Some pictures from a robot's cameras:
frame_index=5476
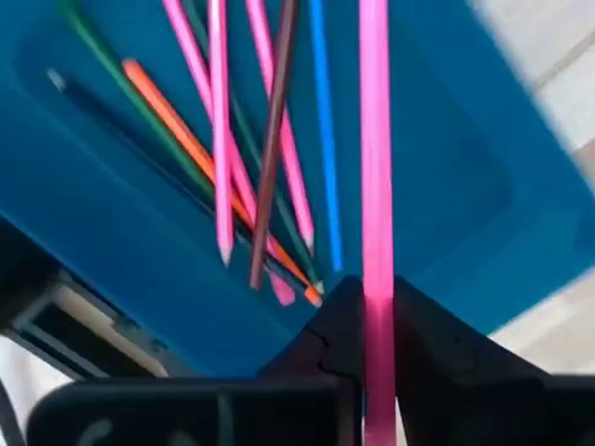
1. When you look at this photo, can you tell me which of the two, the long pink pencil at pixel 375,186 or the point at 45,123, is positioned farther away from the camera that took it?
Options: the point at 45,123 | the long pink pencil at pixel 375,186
the point at 45,123
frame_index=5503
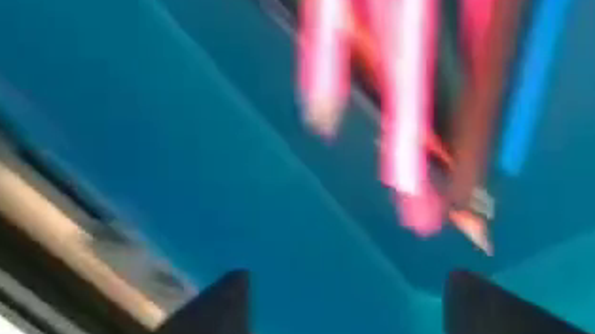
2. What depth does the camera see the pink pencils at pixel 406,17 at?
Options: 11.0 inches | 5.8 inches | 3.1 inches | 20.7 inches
5.8 inches
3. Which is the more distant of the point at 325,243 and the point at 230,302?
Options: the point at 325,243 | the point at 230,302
the point at 325,243
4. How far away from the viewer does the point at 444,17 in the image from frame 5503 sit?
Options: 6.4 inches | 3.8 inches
6.4 inches
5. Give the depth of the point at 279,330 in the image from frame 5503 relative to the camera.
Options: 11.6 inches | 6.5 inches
6.5 inches
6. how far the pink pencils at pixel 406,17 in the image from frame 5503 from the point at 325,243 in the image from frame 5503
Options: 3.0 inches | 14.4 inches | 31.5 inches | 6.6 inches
3.0 inches
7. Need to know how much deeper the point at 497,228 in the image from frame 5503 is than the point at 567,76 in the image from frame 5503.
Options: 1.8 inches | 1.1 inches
1.1 inches
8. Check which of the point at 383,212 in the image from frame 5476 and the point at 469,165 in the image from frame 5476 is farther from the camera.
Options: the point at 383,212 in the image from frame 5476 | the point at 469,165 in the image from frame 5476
the point at 469,165 in the image from frame 5476
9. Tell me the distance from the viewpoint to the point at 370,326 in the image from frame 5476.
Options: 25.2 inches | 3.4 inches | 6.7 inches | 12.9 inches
3.4 inches
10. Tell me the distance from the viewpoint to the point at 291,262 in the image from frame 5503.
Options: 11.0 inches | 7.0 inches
7.0 inches
